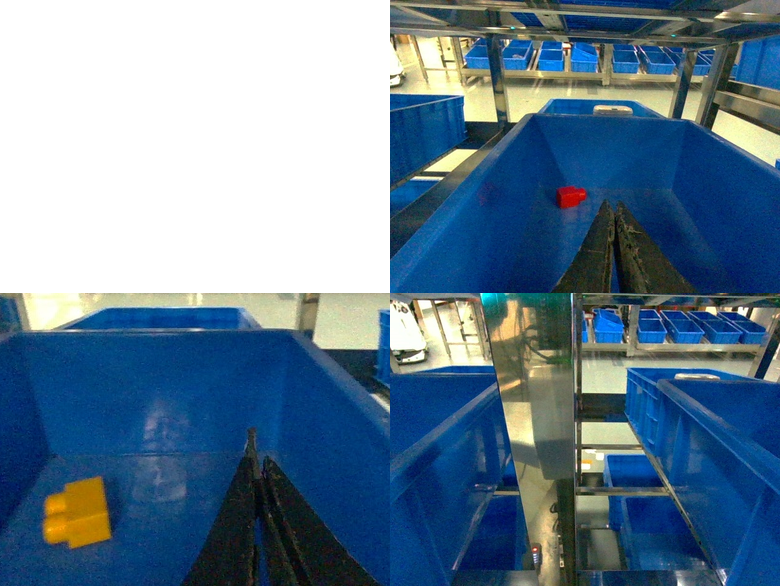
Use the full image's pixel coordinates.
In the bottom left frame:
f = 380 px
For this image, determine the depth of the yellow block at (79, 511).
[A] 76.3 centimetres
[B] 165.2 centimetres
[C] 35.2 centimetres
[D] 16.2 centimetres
C

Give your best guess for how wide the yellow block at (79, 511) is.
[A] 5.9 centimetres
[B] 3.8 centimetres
A

